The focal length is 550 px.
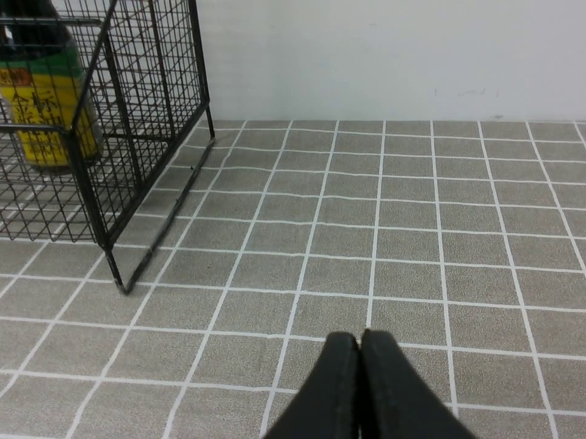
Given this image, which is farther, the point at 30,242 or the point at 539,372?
the point at 30,242

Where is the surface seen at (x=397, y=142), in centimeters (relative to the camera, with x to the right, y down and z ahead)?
(10.4, -7.7, 54.8)

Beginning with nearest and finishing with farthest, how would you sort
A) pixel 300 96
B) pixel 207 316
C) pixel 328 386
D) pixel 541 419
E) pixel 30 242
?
pixel 328 386 < pixel 541 419 < pixel 207 316 < pixel 30 242 < pixel 300 96

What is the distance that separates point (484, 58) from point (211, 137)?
0.28 meters

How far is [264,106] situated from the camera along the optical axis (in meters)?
0.60

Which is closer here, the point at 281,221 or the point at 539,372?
the point at 539,372

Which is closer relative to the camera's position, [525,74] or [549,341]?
[549,341]

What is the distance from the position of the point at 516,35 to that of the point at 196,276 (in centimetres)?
37.7

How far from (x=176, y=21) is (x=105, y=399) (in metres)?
0.34

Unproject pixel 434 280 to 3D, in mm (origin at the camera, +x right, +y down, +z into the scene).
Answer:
(99, 43, 382)

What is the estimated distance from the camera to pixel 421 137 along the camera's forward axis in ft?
1.82

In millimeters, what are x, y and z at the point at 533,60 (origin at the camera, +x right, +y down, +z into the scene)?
(237, -158, 535)

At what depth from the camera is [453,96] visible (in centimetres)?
56.7

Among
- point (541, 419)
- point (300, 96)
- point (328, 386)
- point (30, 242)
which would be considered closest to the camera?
point (328, 386)

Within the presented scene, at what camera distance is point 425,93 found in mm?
568

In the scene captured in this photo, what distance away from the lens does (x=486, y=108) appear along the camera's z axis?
0.57m

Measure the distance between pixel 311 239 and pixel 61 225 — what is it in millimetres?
202

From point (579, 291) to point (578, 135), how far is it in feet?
0.78

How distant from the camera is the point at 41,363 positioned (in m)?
0.35

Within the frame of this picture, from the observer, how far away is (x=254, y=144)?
0.56 metres

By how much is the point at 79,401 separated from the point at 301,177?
0.27 m

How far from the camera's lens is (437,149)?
0.53 metres

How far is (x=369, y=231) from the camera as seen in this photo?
1.421 ft
